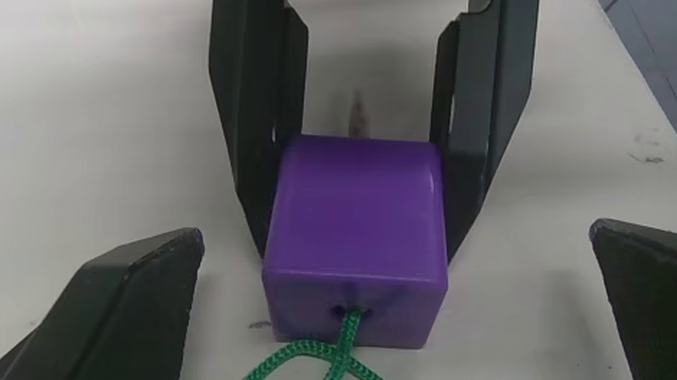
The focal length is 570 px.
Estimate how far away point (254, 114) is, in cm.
10.4
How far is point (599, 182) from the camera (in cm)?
13.1
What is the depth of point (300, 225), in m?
0.091
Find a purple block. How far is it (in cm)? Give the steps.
Position in the image: (355, 239)
Opposite edges: (268, 237), (444, 247)
Apparent size = √((444 − 268)² + (247 − 237)²) = 176 px
Real size ≈ 2.9 cm
Depth = focal length × real size ÷ apparent size = 570 × 2.9 ÷ 176 = 9.4 cm
